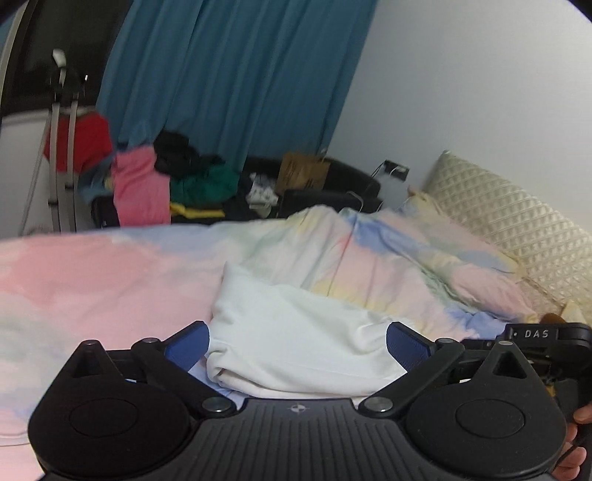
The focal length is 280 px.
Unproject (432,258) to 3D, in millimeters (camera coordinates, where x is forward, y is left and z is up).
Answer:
(881, -464, 1)

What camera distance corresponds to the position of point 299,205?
1.260m

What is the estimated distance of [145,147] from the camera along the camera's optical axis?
1248 millimetres

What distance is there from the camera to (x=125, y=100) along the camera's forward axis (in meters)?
1.109

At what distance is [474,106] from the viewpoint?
1.084 metres

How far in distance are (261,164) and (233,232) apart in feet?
3.566

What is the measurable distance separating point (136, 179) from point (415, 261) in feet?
4.131

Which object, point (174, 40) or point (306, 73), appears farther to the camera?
point (306, 73)

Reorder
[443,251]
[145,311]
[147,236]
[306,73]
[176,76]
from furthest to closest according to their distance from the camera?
1. [306,73]
2. [176,76]
3. [443,251]
4. [147,236]
5. [145,311]

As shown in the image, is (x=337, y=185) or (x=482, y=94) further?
(x=337, y=185)

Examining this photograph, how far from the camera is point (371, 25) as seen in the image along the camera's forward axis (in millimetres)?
1436

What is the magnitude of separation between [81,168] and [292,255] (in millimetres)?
1123

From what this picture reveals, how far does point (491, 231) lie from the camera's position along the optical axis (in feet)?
3.432

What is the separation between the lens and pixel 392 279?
0.779 metres

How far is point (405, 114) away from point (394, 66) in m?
0.373

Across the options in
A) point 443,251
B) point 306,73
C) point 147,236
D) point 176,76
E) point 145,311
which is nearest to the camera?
point 145,311

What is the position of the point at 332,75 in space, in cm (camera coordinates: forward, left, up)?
(162.5, -24.0, 127.7)

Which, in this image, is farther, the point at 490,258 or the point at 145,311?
the point at 490,258

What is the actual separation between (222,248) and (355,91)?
1630 millimetres

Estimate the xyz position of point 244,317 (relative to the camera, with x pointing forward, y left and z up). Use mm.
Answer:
(481, 96, -105)

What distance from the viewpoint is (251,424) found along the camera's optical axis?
0.055m

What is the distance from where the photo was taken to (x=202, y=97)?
1331mm

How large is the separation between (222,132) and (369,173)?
95.6cm
